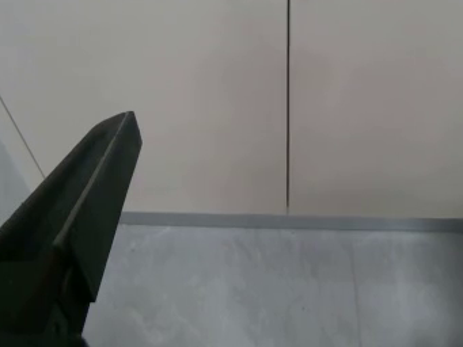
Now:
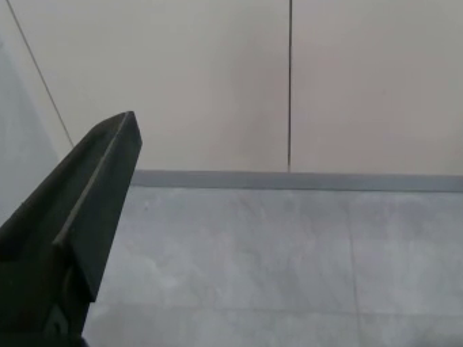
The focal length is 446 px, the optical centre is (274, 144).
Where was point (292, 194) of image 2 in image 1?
[291, 234]
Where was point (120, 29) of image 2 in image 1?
[95, 68]
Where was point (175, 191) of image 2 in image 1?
[165, 230]
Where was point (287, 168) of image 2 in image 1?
[285, 210]
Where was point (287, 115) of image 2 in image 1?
[285, 158]
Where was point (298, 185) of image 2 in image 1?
[297, 223]
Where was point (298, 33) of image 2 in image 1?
[296, 73]
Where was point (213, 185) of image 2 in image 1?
[206, 223]
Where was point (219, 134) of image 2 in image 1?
[210, 177]
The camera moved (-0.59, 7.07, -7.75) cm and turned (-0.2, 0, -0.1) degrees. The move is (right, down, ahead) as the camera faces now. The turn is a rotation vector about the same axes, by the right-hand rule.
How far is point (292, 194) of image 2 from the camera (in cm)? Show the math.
In image 1: (291, 234)
Lens distortion: small
Corrected for the turn = (291, 234) rotated by (0.2, 0, 0.1) degrees = (291, 232)
Parallax in y = 232 − 194 = 38 px
Pixels from centre = 232 − 144 = 88 px
Depth = (focal length × move down − pixels from centre × move ahead) / parallax = (446 × 7.07 − 88 × (-7.75)) / 38 = (3153.22 − (-682)) / 38 = 3835.22 / 38 = 100.9 cm
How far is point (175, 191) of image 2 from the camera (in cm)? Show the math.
In image 1: (165, 230)
Lens distortion: small
Corrected for the turn = (165, 230) rotated by (0.2, 0, 0.1) degrees = (165, 228)
Parallax in y = 228 − 191 = 37 px
Pixels from centre = 228 − 144 = 84 px
Depth = (focal length × move down − pixels from centre × move ahead) / parallax = (446 × 7.07 − 84 × (-7.75)) / 37 = (3153.22 − (-651)) / 37 = 3804.22 / 37 = 102.8 cm
